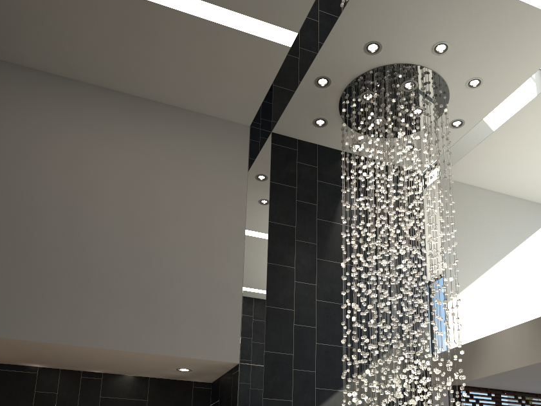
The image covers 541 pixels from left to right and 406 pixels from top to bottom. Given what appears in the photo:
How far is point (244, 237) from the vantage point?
6.88 meters

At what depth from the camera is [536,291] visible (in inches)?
323

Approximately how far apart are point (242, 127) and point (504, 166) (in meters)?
3.75

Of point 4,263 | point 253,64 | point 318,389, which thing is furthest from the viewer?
point 253,64

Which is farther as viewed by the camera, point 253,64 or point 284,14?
point 253,64

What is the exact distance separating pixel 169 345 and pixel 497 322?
185 inches

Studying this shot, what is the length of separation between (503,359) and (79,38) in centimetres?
585

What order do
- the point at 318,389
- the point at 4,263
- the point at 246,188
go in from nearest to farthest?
the point at 4,263
the point at 318,389
the point at 246,188

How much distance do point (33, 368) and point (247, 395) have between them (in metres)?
2.68

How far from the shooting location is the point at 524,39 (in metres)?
6.25

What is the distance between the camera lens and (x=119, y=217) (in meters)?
6.46

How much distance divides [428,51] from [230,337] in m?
3.75

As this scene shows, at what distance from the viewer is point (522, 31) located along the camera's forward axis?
20.2ft

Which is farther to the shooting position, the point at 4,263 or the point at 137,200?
the point at 137,200

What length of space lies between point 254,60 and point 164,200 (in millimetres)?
1825

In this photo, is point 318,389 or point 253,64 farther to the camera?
point 253,64

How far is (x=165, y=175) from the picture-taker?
6895mm

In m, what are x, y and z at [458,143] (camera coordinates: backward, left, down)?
(-7.79, -2.52, -0.76)

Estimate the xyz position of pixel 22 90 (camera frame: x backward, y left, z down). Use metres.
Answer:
(-6.76, 2.74, -1.18)

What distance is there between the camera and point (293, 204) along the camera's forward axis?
7349mm

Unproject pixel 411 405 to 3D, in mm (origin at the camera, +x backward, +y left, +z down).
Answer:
(-6612, -1788, 2505)

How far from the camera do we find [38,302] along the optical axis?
5705 millimetres

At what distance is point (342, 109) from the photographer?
23.9ft
